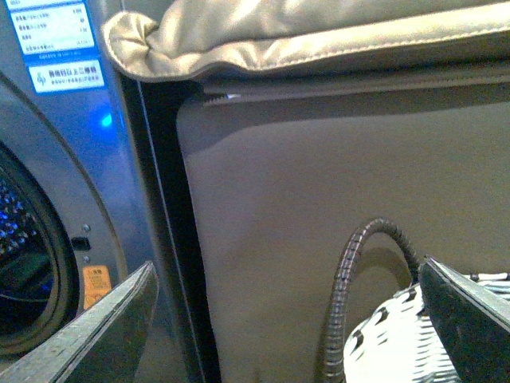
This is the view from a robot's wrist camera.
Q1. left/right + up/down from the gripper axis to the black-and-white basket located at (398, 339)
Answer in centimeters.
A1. To center the black-and-white basket located at (398, 339) on the tool axis, the gripper moves 11.4 centimeters to the right and 17.0 centimeters down.

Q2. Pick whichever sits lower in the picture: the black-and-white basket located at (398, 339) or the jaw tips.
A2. In the picture, the black-and-white basket located at (398, 339) appears lower than the jaw tips.

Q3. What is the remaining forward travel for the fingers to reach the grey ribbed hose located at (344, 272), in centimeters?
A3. 7.1 centimeters.

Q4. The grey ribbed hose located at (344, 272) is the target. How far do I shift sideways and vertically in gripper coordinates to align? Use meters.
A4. The sideways and vertical offset from the gripper's axis to the grey ribbed hose located at (344, 272) is 0.047 meters to the right and 0.070 meters down.

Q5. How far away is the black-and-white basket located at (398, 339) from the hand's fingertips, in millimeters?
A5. The black-and-white basket located at (398, 339) is 225 millimeters away.

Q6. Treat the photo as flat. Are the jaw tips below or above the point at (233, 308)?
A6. In the photo, the jaw tips are above the point at (233, 308).

